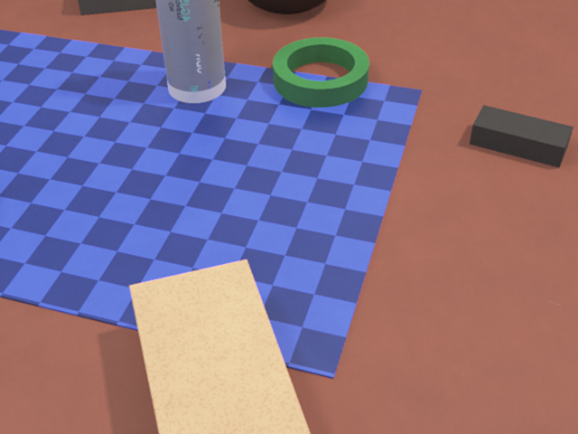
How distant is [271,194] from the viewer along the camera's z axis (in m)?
0.744

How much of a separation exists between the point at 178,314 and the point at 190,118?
0.317 metres

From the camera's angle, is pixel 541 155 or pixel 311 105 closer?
pixel 541 155

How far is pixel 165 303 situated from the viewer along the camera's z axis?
0.583m

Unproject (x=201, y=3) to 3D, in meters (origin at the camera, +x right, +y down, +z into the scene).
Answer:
(-0.088, -0.216, 0.782)

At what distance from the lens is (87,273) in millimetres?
671

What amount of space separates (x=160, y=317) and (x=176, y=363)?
0.045 meters

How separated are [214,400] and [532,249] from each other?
0.327 m

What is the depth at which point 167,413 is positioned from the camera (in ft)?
1.682

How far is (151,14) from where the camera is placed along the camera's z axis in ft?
3.324

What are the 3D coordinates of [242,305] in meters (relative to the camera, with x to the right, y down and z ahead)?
(-0.035, 0.066, 0.581)

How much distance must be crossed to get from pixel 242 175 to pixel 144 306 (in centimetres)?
22.2

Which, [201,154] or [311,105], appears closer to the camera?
[201,154]

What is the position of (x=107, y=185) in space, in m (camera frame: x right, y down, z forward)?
(-0.179, -0.031, 0.757)

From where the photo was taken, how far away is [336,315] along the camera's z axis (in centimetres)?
63.4

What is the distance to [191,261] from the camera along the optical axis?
0.680m

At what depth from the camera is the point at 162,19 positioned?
801 millimetres

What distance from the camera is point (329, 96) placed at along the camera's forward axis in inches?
33.01

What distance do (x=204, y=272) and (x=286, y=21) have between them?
1.604 ft

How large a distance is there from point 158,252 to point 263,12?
44.7cm
